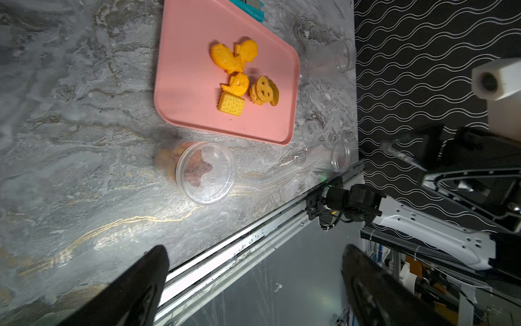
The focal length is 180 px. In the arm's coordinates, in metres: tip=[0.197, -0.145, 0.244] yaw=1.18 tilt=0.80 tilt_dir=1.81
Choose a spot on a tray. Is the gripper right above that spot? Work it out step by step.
Tray: pixel (183, 84)
Where the gripper would land: (157, 186)
Offset right in the picture: about 0.039 m
Offset up in the picture: about 0.148 m
Picture right, in the arm's axes = (cos(yaw), sin(yaw)) = (cos(1.18), sin(1.18)) = (0.381, 0.925)
Picture up, in the arm's axes = (-sin(yaw), cos(yaw)) = (-0.925, 0.381)
Move = offset right * picture right + offset up * picture up = 0.039 * (0.381, 0.925) + 0.148 * (-0.925, 0.381) = (-0.122, 0.092) m
New position = tip + move = (0.197, -0.145) + (-0.122, 0.092) = (0.075, -0.053) m
Distance to move = sqrt((-0.122)^2 + 0.092^2) = 0.153 m
Lined up (within 0.02 m)? 0.153 >= 0.02, so no
